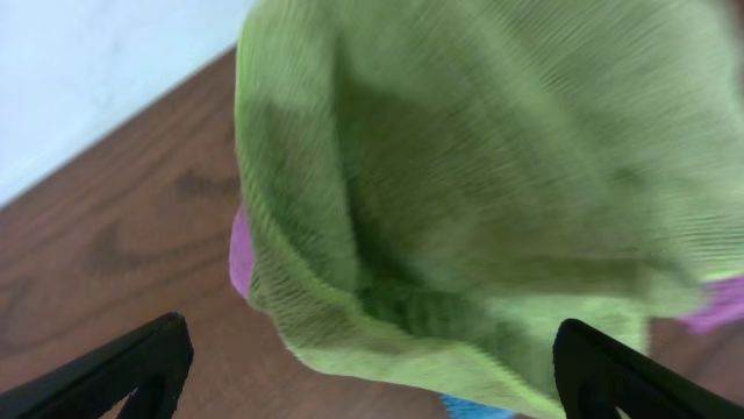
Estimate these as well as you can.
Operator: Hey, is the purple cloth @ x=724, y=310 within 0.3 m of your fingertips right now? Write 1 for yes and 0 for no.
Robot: 1
